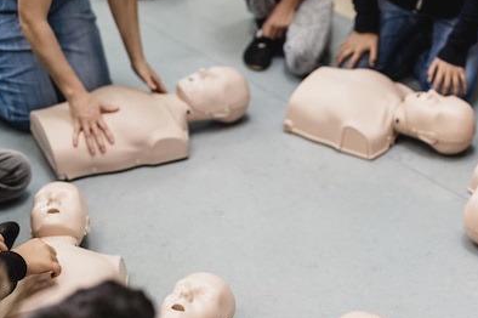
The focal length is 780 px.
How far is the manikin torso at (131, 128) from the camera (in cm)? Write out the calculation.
Edge pixels: (33, 136), (189, 108)
True size ≈ 36.9 cm
Size in pixels = √((189 − 33)² + (136 − 108)²) = 158 px
Depth = focal length × true size / size in pixels = 780 × 36.9 / 158 = 182.2 cm
